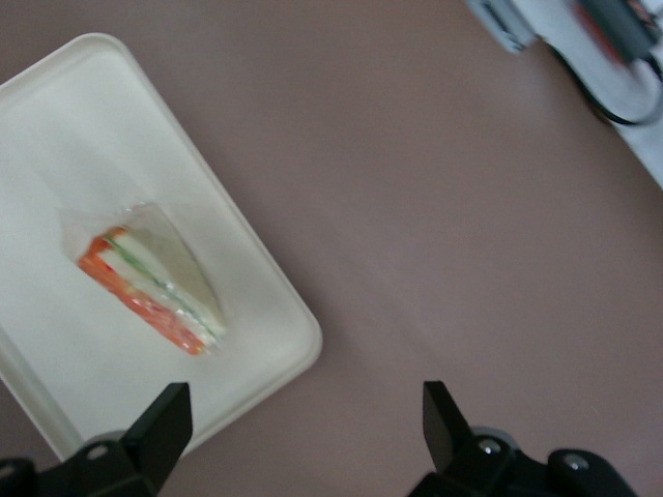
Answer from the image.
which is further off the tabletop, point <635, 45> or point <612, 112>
It's point <635, 45>.
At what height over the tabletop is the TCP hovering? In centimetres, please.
The drop is 23.7 cm.
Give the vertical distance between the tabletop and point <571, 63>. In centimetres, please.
Its height is 1.8 cm.
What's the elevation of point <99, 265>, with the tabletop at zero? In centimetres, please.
It's 10.6 cm up.
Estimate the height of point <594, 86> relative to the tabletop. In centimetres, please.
It's 1.9 cm up.
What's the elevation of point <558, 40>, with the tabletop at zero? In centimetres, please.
Its height is 1.9 cm.
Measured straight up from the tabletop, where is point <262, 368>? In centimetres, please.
It's 0.0 cm up.
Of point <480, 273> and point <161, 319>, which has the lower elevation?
Point <480, 273> is lower.
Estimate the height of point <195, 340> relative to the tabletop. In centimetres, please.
It's 2.6 cm up.
